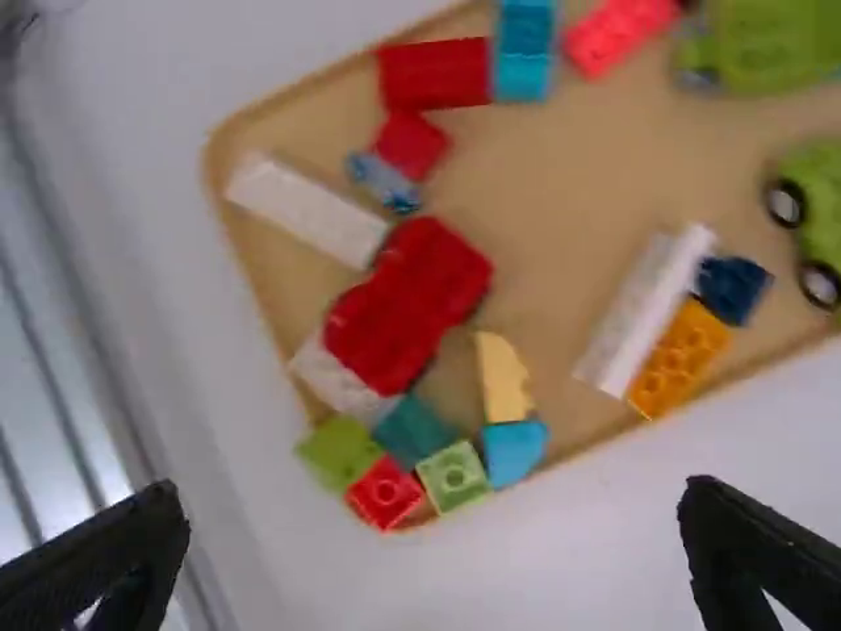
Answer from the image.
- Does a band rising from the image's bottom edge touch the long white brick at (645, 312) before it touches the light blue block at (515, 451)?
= no
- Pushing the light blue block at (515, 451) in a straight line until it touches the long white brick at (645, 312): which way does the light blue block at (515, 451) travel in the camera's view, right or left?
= right
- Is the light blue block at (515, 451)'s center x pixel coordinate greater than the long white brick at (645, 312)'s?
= no
